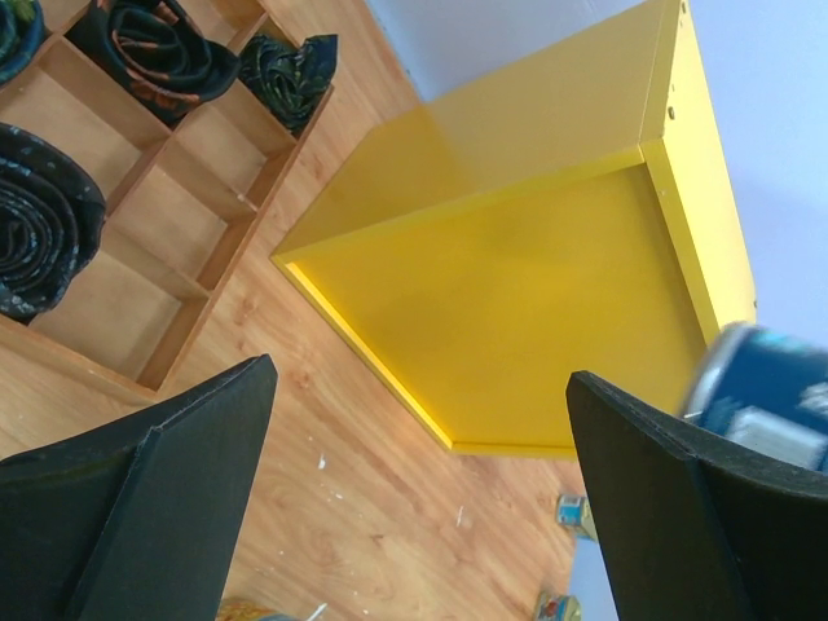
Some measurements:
Prompt: If I poke the brown wooden compartment tray near (188, 190) on its right side, will it slide toward the centre of the photo?
Response: no

Prompt: If this photo were rotated 90 degrees counterclockwise, would the silver-topped blue-labelled can near (760, 388) end up nearer the bottom or top?
Response: top

